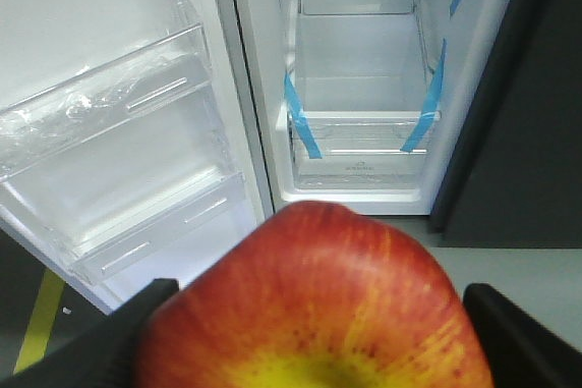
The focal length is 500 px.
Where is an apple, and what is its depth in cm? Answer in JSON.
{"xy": [315, 309], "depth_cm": 8.7}
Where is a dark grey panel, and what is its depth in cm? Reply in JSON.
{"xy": [571, 105], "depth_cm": 76.6}
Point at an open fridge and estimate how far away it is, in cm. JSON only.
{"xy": [356, 87], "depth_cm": 129.8}
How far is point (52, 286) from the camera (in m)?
1.19
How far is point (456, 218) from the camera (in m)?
1.08
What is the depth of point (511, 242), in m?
1.18
